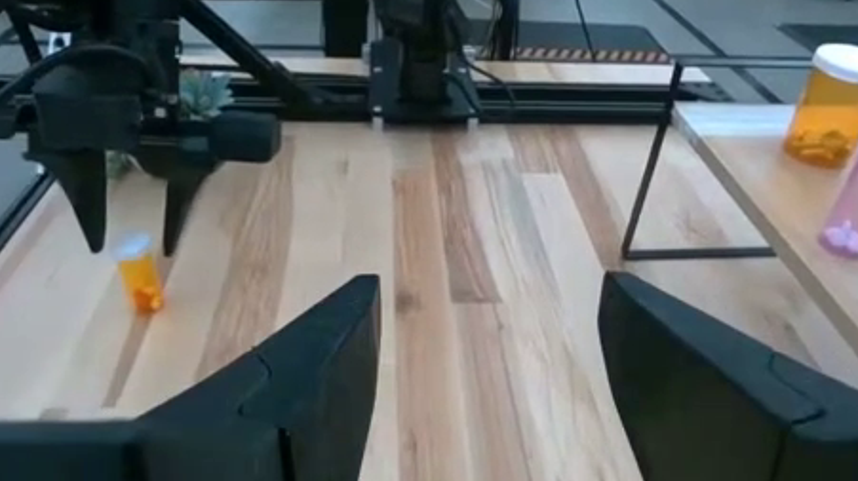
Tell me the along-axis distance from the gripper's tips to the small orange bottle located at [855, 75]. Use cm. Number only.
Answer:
26.1
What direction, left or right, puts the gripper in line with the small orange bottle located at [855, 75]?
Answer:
right
